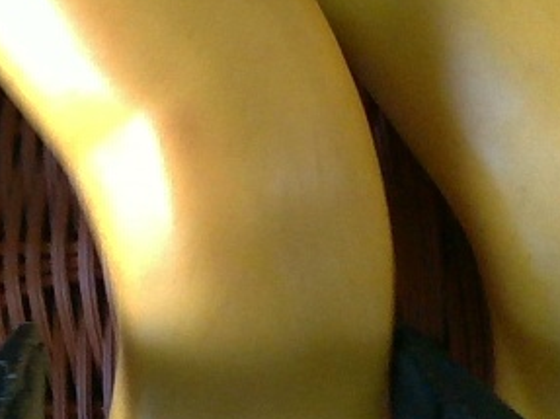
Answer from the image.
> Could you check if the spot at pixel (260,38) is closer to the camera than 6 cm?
no
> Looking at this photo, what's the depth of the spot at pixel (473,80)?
10.3 cm
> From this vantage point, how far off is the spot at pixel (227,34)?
8.6 cm
